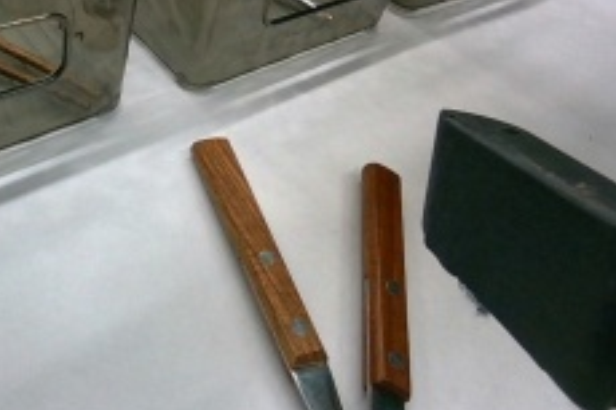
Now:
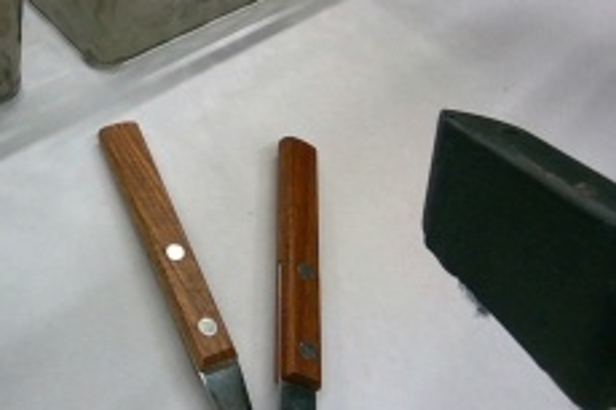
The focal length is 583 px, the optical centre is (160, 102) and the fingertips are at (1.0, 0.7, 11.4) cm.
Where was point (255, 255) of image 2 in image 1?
[341, 271]
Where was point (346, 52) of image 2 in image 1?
[426, 91]
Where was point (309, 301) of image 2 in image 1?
[397, 315]
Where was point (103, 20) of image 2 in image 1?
[198, 45]
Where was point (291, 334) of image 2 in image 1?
[380, 345]
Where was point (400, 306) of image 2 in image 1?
[487, 334]
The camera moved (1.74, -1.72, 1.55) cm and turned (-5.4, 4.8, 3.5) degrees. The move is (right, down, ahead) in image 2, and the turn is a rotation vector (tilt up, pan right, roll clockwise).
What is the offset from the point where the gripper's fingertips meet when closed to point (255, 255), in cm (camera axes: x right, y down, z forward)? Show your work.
In image 1: (341, 271)
Lens distortion: small
With the camera's turn undone = (341, 271) rotated by (5.4, -4.8, -3.5) degrees = (293, 200)
Parallax in y = 200 − 255 = -55 px
Pixels from centre = 200 − 102 = 98 px
Depth = (focal length × move down − pixels from centre × move ahead) / parallax = (583 × (-1.72) − 98 × 1.55) / (-55) = (-1002.76 − 151.9) / (-55) = -1154.66 / (-55) = 21.0 cm
Right of the camera = (x − centre x) × depth / focal length = (255 − 160) × 21.0 / 583 = 3.4 cm
Down from the camera = (y − centre y) × depth / focal length = (255 − 102) × 21.0 / 583 = 5.5 cm
From the fingertips = (right, down, depth) − fingertips = (3.4, 5.5, 21.0) − (1.0, 0.7, 11.4) = (2.4, 4.8, 9.6) cm
Between the fingers? no
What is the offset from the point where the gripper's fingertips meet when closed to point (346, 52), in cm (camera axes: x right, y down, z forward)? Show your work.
In image 1: (426, 91)
Lens distortion: small
With the camera's turn undone = (426, 91) rotated by (5.4, -4.8, -3.5) degrees = (368, 23)
Parallax in y = 23 − 52 = -29 px
Pixels from centre = 23 − 102 = -79 px
Depth = (focal length × move down − pixels from centre × move ahead) / parallax = (583 × (-1.72) − (-79) × 1.55) / (-29) = (-1002.76 − (-122.45)) / (-29) = -880.31 / (-29) = 30.4 cm
Right of the camera = (x − centre x) × depth / focal length = (346 − 160) × 30.4 / 583 = 9.7 cm
Down from the camera = (y − centre y) × depth / focal length = (52 − 102) × 30.4 / 583 = -2.6 cm
From the fingertips = (right, down, depth) − fingertips = (9.7, -2.6, 30.4) − (1.0, 0.7, 11.4) = (8.7, -3.3, 19.0) cm
Between the fingers? no
